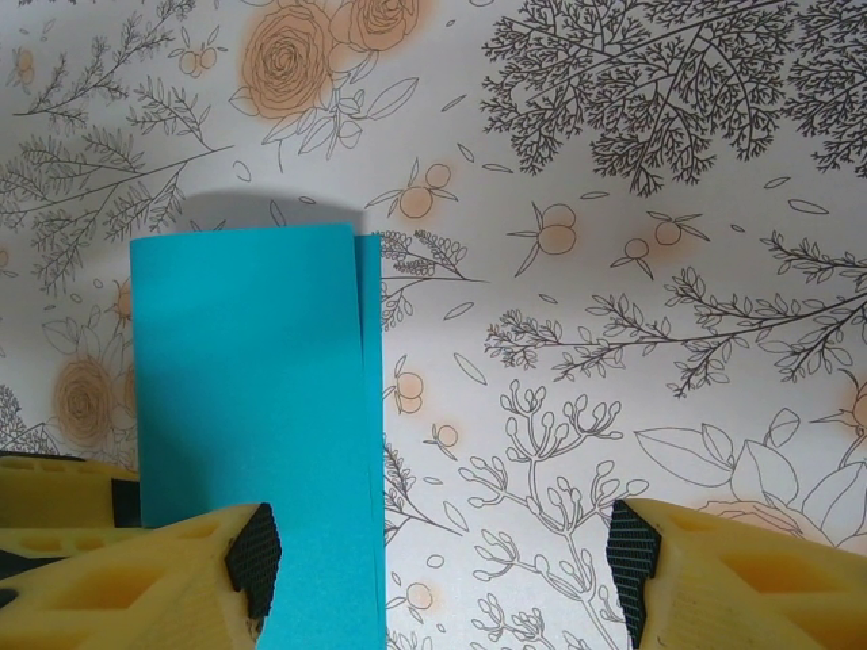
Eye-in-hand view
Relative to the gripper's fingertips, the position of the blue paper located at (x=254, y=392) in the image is higher.
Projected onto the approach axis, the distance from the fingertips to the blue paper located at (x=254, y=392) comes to 8 cm.
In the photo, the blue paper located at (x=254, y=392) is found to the left of the gripper.
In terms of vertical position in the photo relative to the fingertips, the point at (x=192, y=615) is further down.
